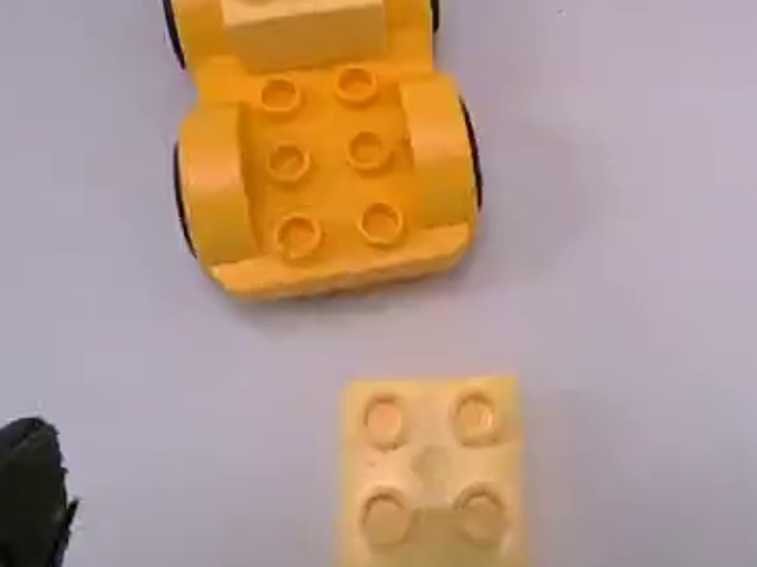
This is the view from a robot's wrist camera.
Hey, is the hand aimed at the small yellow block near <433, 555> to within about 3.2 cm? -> No.
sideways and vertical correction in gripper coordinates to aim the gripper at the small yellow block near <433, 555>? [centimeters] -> 0.4 to the left and 4.5 down
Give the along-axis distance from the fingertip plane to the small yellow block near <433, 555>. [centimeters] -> 2.2
